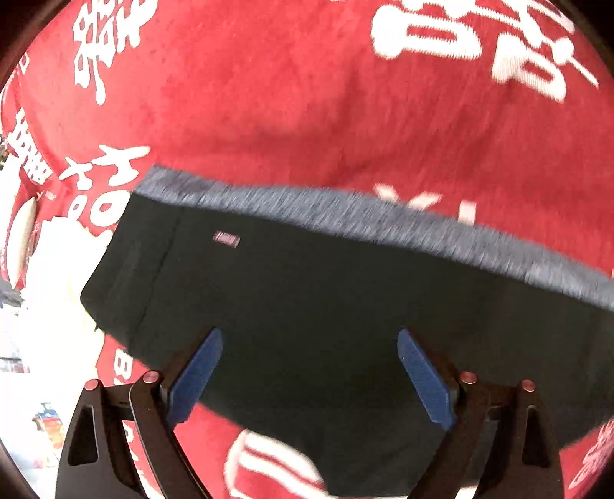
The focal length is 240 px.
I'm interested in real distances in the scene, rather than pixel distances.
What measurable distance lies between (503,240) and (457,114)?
11.1cm

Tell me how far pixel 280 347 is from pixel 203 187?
177 mm

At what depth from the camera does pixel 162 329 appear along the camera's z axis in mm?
192

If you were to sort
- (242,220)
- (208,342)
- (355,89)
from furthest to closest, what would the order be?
(242,220) → (355,89) → (208,342)

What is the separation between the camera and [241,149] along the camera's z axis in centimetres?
22.9

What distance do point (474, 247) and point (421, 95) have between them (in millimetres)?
125

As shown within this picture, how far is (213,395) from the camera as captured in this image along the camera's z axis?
172 mm

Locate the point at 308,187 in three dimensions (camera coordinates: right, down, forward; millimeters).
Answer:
(2, -69, 218)

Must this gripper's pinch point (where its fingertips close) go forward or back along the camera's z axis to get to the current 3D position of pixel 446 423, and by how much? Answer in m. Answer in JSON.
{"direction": "back", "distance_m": 0.077}

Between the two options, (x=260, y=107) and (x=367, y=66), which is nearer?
(x=367, y=66)

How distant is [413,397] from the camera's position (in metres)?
0.14

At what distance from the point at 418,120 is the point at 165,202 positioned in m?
0.27

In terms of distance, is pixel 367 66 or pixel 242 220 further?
pixel 242 220

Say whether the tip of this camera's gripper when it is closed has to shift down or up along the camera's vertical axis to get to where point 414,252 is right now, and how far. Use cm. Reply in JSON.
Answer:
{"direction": "up", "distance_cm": 4.1}

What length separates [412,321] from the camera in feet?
0.51

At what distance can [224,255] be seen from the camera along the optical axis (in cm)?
20.0

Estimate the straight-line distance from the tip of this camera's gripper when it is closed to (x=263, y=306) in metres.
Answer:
0.06

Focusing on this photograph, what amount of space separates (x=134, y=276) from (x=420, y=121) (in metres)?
0.32

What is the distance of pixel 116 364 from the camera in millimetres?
186

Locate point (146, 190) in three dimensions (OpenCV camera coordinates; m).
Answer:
(-0.206, -0.089, 0.244)

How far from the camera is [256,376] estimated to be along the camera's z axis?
0.17 metres

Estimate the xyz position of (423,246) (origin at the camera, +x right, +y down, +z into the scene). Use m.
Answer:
(0.091, -0.011, 0.169)

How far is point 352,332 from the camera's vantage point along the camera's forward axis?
164mm

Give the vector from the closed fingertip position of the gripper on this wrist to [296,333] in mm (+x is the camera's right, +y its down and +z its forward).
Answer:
(-7, 20, 42)

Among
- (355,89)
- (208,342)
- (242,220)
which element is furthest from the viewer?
(242,220)

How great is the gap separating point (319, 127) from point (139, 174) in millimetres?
262

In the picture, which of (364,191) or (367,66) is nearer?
(367,66)
